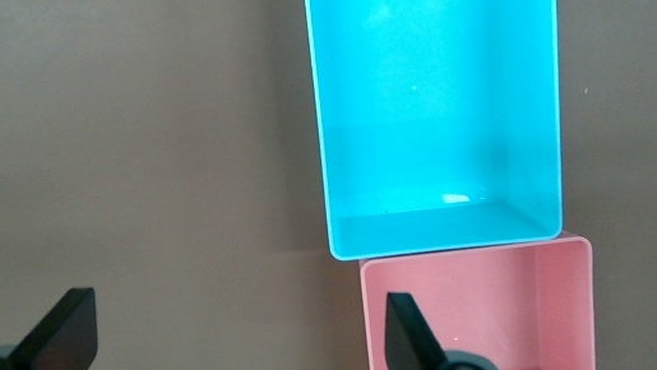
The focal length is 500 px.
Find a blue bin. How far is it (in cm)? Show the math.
Location: (434, 24)
Opposite edges: (315, 101), (556, 77)
Span in the image = √((556 − 315)² + (101 − 77)²) = 242 px
True span ≈ 25.5 cm
Depth = focal length × true span / span in the image = 500 × 25.5 / 242 = 52.7 cm
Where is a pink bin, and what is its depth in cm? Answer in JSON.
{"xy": [510, 305], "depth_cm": 62.1}
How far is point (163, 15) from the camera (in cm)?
57.9
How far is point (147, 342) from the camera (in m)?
0.64
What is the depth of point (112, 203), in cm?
61.2
